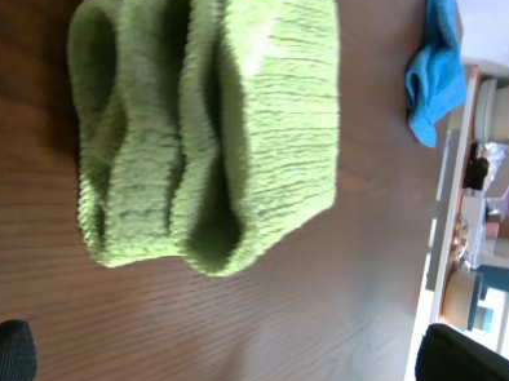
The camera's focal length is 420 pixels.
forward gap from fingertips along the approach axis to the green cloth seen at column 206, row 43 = 5.2 cm
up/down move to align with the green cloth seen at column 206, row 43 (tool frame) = up 5.9 cm
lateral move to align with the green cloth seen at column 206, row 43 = left 0.4 cm
